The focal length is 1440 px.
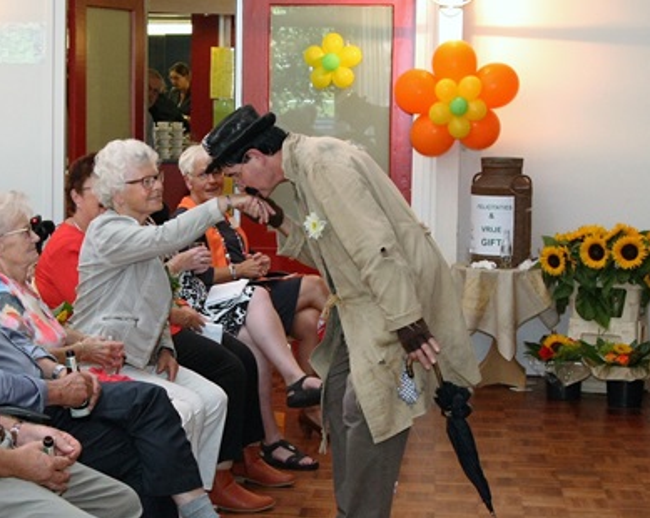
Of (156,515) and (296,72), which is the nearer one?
(156,515)

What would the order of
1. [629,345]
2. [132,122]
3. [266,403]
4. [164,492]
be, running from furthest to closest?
[132,122]
[629,345]
[266,403]
[164,492]

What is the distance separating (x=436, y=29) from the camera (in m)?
8.76

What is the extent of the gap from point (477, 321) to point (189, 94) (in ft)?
17.6

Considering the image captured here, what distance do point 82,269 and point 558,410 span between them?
11.4 feet

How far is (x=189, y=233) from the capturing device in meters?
4.59

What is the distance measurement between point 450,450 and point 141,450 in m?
2.60

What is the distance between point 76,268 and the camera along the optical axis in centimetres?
519

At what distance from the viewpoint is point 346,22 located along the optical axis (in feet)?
29.2

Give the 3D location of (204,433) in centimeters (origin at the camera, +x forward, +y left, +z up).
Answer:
(491, 41, -60)

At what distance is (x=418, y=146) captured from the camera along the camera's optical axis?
8.34 metres

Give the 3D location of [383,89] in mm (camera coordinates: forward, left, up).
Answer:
(8902, -358, 1042)

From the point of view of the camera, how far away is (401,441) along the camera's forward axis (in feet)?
15.0

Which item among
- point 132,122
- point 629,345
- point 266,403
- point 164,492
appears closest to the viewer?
point 164,492

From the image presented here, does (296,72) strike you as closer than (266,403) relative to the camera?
No

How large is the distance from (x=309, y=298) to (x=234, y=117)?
221 centimetres

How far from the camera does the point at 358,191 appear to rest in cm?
438

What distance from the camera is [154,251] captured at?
468 cm

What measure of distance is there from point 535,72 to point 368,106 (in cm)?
103

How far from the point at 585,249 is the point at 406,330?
363 cm

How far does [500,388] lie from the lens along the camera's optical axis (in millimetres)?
8194

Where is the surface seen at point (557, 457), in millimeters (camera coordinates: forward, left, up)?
(6379, -1025, -875)

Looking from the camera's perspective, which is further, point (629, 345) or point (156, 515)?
point (629, 345)
